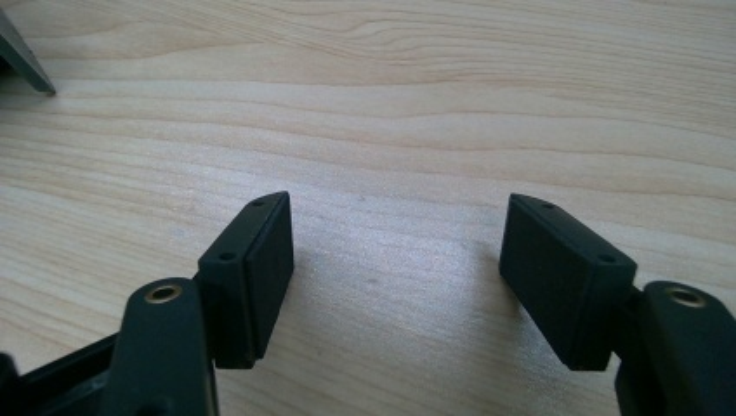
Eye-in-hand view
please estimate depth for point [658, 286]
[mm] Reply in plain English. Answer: Along the camera's viewing axis, point [658, 286] is 63 millimetres out.
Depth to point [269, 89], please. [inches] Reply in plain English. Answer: The depth of point [269, 89] is 5.5 inches.
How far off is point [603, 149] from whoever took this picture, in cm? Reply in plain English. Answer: Point [603, 149] lies at roughly 12.6 centimetres from the camera.
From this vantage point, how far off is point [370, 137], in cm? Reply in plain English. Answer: From the lens, point [370, 137] is about 12.8 centimetres away.
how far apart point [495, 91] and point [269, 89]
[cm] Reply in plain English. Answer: The straight-line distance between point [495, 91] and point [269, 89] is 8.3 centimetres.
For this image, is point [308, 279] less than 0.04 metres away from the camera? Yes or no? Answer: no
